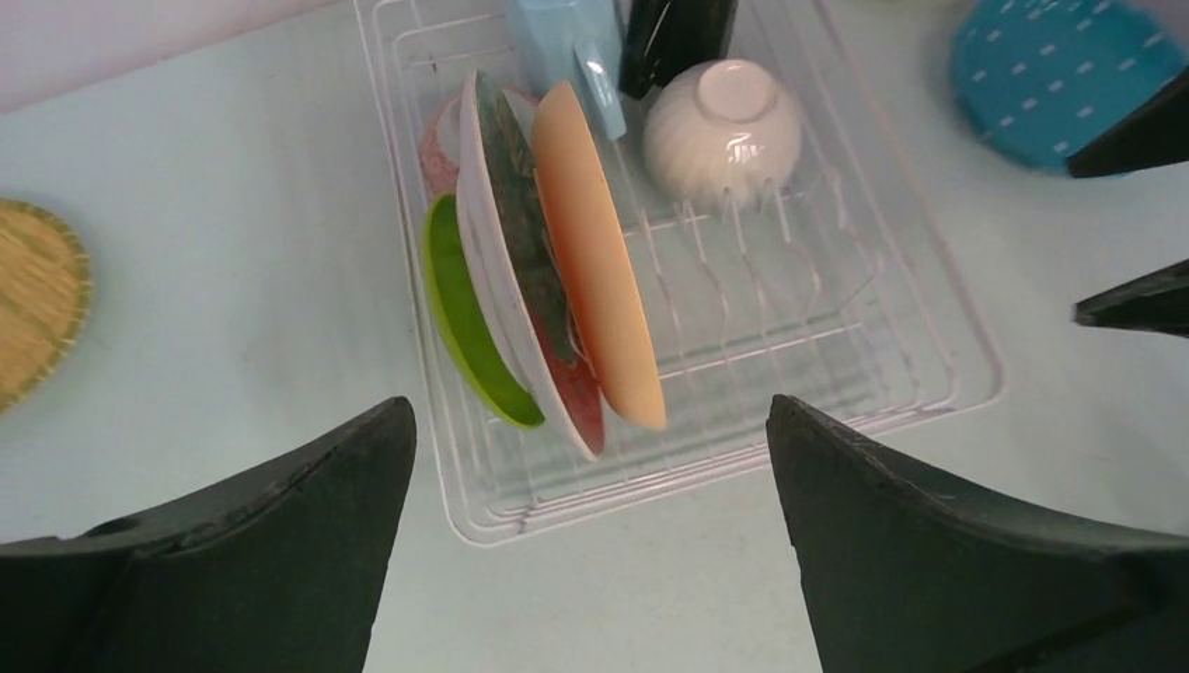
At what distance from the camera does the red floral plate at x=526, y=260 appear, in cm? about 24.6 cm
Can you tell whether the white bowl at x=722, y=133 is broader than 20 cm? no
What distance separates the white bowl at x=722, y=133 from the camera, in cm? about 39.6 cm
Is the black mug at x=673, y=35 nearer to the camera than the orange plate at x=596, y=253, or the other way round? the orange plate
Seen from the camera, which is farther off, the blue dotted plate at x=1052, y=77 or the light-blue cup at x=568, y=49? the blue dotted plate
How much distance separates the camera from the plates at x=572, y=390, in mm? about 269 mm
